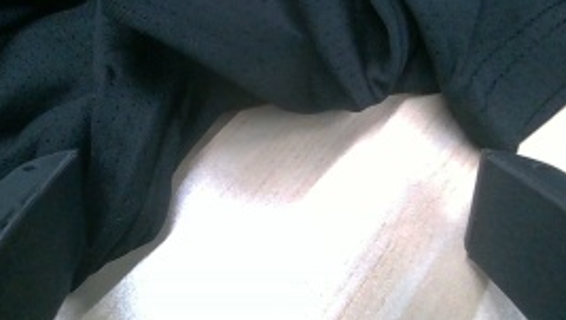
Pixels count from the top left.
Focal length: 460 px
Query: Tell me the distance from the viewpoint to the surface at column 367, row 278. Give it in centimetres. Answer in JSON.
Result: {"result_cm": 10.5}
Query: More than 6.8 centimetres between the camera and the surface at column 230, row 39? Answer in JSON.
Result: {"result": true}
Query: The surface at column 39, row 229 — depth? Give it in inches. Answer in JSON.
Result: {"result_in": 2.6}
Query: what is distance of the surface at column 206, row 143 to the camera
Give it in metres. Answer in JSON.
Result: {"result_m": 0.101}
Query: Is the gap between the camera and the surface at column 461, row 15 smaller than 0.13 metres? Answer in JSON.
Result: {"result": true}
